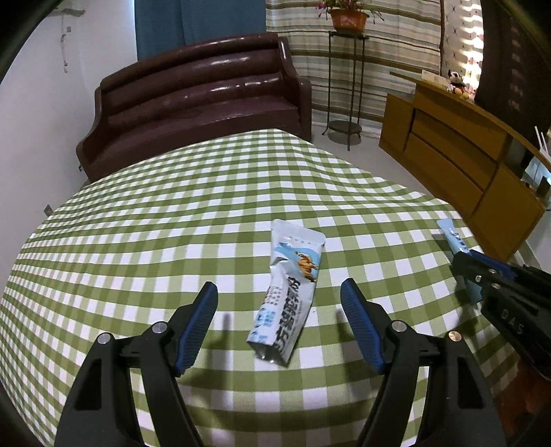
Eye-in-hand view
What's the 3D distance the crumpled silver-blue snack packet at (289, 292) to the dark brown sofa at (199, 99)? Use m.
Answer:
That's roughly 1.820 m.
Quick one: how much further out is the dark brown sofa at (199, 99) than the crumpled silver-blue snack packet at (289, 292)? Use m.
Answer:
Something like 1.273 m.
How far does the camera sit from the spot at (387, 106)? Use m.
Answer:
1.225 m.
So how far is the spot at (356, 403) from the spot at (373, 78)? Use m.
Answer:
Straight line: 1.939 m.
